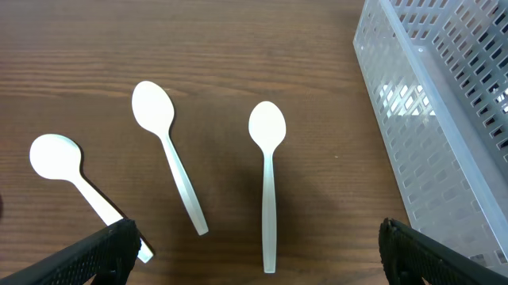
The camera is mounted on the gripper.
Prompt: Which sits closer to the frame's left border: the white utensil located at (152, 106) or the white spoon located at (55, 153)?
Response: the white spoon

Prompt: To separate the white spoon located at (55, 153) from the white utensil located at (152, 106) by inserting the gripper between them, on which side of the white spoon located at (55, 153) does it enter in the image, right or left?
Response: right

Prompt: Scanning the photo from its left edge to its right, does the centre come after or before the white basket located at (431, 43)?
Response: before

